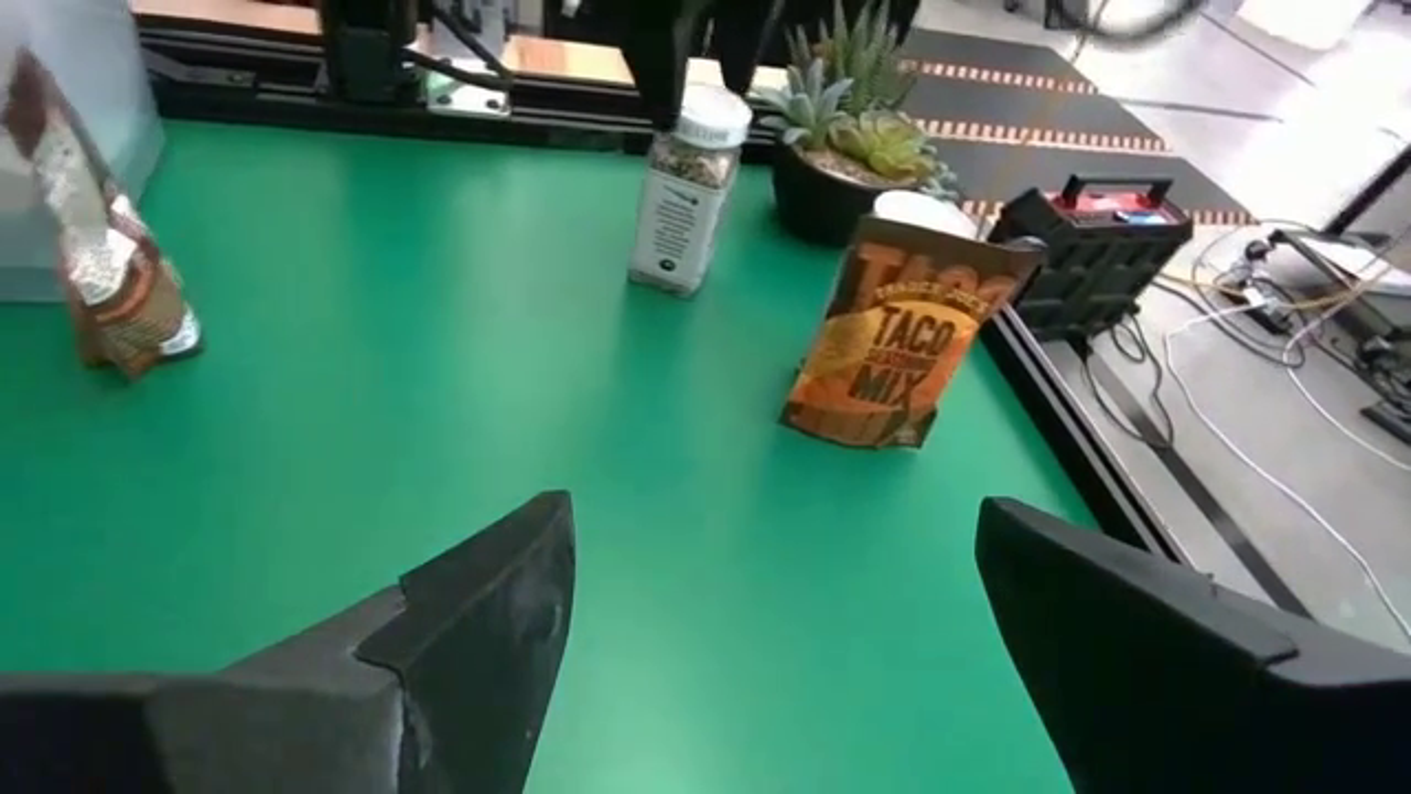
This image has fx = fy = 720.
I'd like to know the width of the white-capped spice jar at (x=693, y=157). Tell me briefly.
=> Best guess: 43 mm.
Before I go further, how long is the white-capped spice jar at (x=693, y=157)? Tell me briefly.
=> around 112 mm
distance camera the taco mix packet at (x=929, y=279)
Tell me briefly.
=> I'd estimate 301 mm.
